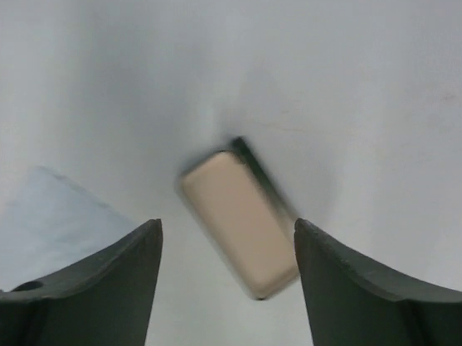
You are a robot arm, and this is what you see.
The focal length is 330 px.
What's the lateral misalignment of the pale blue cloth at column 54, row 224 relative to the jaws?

Left 19.0 centimeters

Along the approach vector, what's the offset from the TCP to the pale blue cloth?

11.1 centimeters

